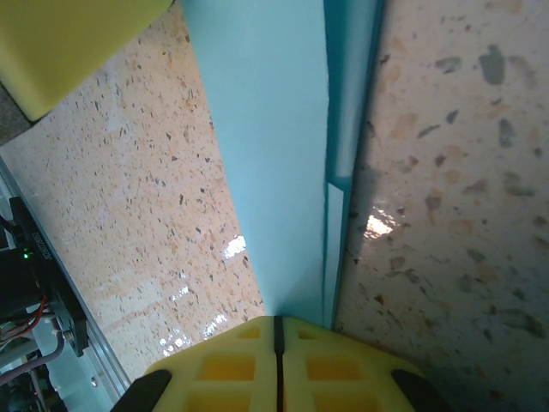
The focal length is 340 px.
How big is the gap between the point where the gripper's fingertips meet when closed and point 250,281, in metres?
0.017

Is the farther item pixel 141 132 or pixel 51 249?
pixel 51 249

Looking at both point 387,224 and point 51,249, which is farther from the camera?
point 51,249

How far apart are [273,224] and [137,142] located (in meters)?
0.076

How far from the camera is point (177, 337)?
0.507ft

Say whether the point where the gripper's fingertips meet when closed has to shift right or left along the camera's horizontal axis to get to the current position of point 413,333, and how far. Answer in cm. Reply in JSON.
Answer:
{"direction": "right", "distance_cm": 2.6}

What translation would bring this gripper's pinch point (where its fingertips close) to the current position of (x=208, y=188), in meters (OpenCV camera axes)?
(-0.022, -0.041, 0.011)

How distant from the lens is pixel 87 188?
0.194 metres

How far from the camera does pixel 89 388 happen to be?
37.3cm

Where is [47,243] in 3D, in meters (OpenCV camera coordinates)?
(-0.232, 0.034, 0.338)

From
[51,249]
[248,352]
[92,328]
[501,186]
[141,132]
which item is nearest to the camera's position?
[501,186]

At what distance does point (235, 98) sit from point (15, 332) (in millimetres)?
366

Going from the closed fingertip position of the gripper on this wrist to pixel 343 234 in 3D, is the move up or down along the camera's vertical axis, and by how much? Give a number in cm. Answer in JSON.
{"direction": "up", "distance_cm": 2.9}

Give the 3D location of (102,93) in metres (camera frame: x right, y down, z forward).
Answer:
(-0.074, -0.050, 0.143)

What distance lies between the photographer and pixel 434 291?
0.061 m

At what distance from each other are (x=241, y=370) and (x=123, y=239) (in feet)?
0.409

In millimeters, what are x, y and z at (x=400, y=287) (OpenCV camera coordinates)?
(24, 15, 65)

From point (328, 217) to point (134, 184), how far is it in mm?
102

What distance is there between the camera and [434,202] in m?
0.056

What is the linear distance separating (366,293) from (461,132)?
1.47 inches

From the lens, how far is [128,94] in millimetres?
126

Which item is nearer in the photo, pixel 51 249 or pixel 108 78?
pixel 108 78

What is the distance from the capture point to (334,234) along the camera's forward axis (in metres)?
0.071

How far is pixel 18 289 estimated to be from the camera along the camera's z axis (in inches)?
12.54

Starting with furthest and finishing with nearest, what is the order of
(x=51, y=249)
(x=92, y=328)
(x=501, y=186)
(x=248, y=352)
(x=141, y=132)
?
(x=51, y=249)
(x=92, y=328)
(x=141, y=132)
(x=248, y=352)
(x=501, y=186)

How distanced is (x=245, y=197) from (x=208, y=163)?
0.062ft

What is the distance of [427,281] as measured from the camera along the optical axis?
0.061 m
